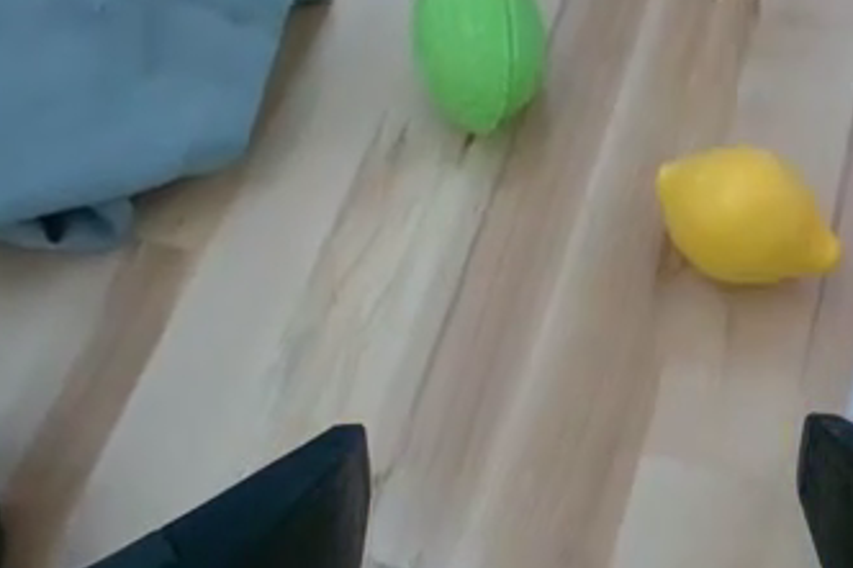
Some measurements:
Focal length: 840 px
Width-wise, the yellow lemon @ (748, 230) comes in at 4.5 cm.
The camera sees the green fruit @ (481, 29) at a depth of 29.0 cm.
